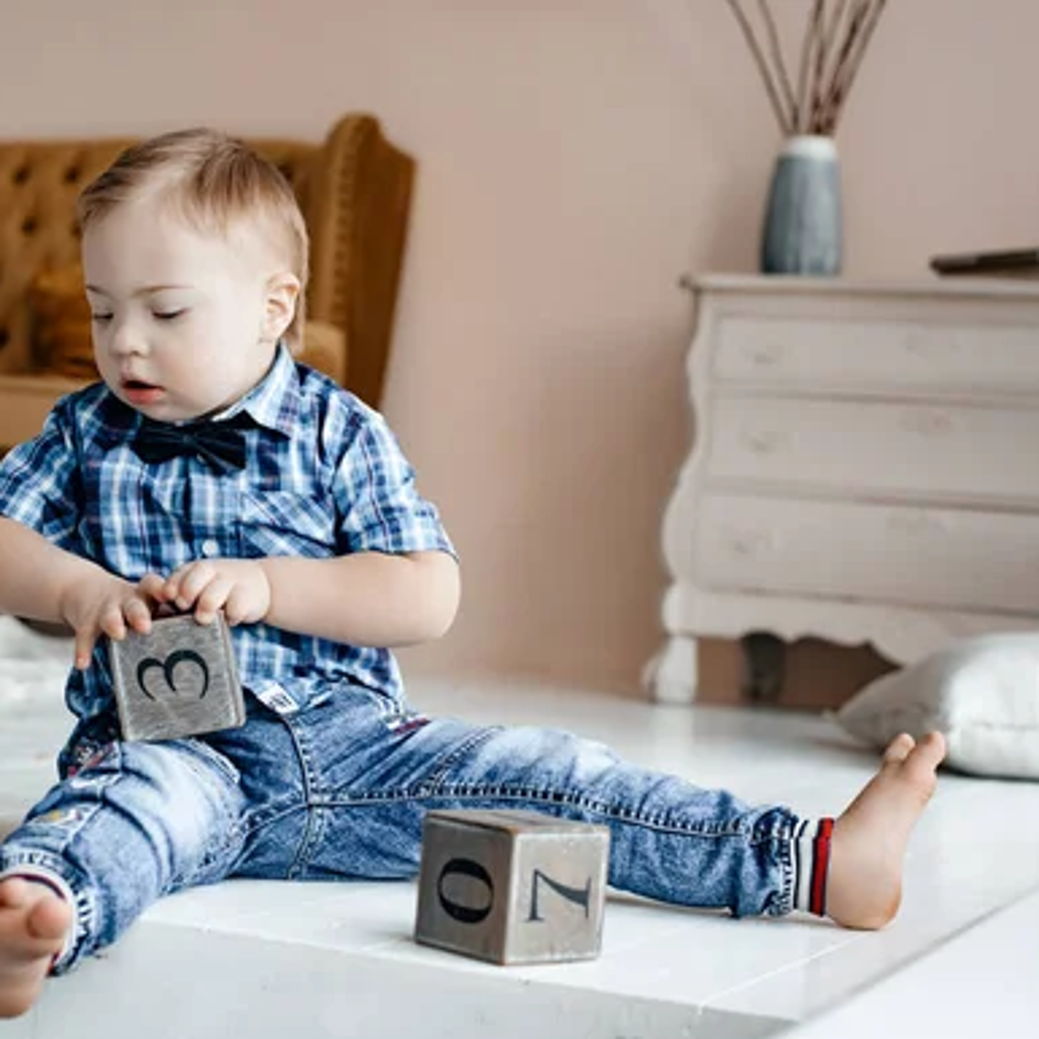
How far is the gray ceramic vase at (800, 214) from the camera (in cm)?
379.5
